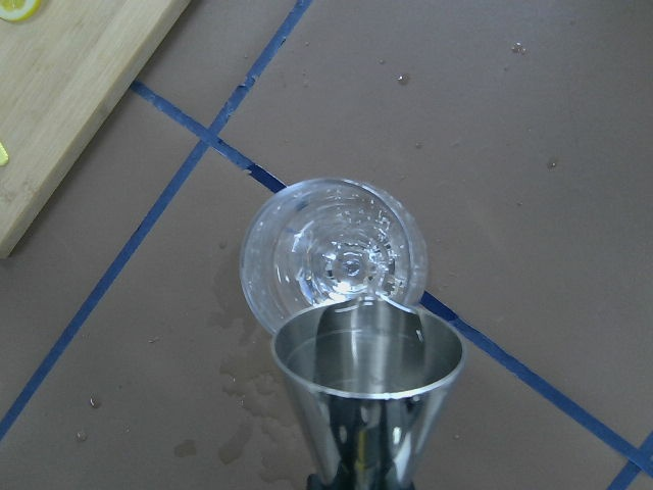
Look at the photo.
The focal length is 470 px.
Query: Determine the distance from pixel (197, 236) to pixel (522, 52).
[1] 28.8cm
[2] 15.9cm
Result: 1
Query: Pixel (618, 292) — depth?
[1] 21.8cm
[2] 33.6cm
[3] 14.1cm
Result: 2
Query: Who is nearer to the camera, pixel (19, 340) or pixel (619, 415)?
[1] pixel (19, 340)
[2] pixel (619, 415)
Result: 2
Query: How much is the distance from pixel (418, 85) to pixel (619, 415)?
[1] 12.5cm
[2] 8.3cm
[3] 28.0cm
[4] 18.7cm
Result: 3
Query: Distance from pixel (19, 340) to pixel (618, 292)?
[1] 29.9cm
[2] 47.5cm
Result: 2
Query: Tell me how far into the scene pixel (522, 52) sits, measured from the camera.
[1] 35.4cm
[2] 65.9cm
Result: 1
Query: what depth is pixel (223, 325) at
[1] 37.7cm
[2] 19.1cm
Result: 1
